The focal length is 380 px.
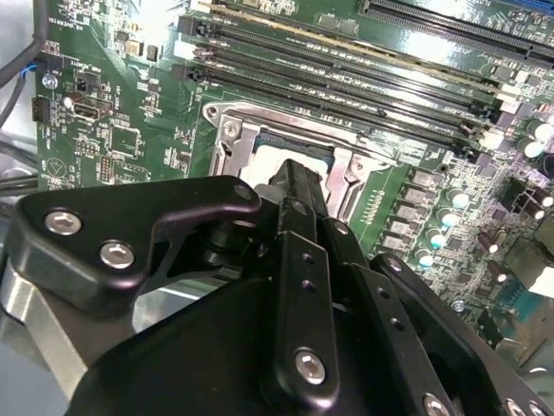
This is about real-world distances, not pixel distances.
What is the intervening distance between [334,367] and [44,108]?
0.684ft

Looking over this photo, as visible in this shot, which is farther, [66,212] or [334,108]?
[334,108]

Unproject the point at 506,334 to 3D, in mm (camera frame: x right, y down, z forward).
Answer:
(135, 75, 224)

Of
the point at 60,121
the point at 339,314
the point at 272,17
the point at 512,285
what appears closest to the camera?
the point at 339,314

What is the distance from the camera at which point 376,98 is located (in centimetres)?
18.6

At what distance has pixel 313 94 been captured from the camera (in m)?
0.188

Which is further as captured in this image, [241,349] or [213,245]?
[213,245]

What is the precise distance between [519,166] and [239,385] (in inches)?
7.79

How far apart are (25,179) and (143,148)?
3.63 inches

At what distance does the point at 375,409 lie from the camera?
70 millimetres

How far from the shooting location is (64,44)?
18.7 centimetres

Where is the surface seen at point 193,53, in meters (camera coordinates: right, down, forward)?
(-0.038, -0.070, 0.169)

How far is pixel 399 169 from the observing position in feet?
0.670

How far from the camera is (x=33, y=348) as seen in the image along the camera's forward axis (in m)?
0.074

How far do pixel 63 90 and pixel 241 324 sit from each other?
0.186 meters

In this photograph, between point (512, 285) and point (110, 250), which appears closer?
point (110, 250)

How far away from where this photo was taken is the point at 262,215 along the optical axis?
0.378ft

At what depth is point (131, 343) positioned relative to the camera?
6.1 centimetres

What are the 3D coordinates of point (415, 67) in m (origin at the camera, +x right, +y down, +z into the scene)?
(0.066, -0.067, 0.179)

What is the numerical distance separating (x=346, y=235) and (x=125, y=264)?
2.97 inches

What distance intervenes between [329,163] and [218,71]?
74 mm

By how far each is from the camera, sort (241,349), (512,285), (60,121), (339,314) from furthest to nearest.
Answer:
(512,285), (60,121), (339,314), (241,349)

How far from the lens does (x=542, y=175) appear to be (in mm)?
199
